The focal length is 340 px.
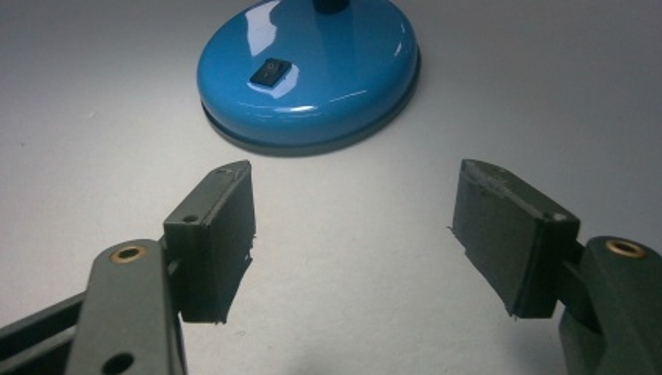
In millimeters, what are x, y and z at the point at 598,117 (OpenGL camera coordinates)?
(139, 36, -175)

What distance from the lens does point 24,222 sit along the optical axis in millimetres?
188

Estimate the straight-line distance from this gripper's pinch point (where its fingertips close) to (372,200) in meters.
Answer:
0.055

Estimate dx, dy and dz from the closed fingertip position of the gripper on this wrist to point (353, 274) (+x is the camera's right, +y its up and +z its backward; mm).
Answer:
(1, -31, -35)

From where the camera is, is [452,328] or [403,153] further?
[403,153]

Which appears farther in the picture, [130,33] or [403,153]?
[130,33]

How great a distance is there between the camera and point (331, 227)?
0.161 m

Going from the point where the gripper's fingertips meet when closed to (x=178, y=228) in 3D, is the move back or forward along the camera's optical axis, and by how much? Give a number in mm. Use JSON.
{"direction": "back", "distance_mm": 43}

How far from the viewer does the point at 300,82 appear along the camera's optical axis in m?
0.185

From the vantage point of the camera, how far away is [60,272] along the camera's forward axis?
0.167 meters

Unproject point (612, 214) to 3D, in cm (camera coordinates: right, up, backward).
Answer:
(12.2, -1.2, -14.6)

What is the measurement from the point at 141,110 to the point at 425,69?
0.191 metres

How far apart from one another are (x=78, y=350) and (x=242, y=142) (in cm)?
15.6

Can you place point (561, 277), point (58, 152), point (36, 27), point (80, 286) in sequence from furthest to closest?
point (36, 27)
point (58, 152)
point (80, 286)
point (561, 277)

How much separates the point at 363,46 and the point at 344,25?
25mm

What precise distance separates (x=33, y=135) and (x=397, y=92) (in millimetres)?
245

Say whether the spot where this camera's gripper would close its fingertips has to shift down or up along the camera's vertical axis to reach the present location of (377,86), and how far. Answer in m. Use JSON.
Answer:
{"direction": "up", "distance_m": 0.060}

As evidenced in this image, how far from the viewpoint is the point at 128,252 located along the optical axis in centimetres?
6.9

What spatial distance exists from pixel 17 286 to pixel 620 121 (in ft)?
1.028

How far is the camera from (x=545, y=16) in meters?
0.226

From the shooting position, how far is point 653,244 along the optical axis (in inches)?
5.42

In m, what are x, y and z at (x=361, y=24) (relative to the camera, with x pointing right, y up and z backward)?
(0.019, 0.100, -0.207)

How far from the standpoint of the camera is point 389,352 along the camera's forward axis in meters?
0.129

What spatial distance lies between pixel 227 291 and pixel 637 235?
0.164 metres

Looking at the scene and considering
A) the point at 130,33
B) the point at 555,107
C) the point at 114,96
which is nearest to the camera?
the point at 555,107

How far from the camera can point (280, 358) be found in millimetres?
133

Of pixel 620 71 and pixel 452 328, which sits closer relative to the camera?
pixel 452 328
